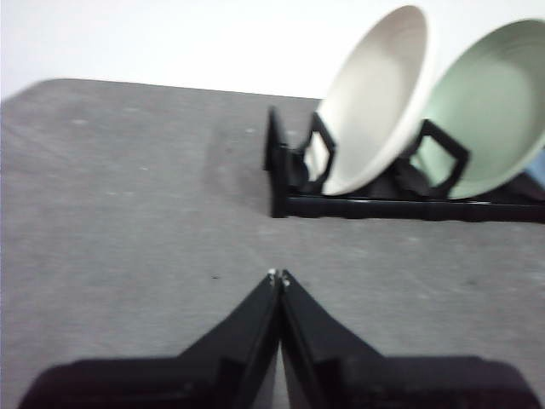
depth margin the green plate near (494,112) over pixel (384,319) (cm) = 13.6
pixel (260,365) depth estimate (cm) = 9.2
farther from camera (pixel (163,18) vs pixel (241,175)) = pixel (163,18)
greater camera distance (pixel (287,194), pixel (512,330)) = pixel (287,194)
d(pixel (512,330), pixel (204,222)) (cm) = 27.1
